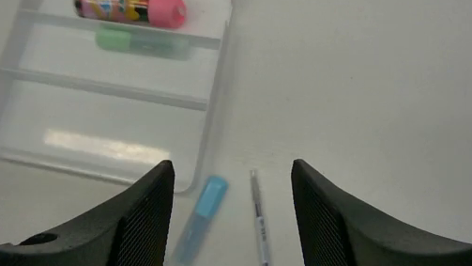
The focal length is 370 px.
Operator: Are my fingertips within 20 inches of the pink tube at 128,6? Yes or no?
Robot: Yes.
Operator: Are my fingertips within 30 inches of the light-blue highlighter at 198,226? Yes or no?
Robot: Yes.
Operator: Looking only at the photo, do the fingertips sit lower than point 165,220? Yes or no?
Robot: No.
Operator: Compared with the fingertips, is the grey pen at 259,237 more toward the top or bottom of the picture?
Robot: Bottom.
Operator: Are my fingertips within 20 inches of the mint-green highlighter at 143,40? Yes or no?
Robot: Yes.
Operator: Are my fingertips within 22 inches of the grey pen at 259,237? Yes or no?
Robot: Yes.
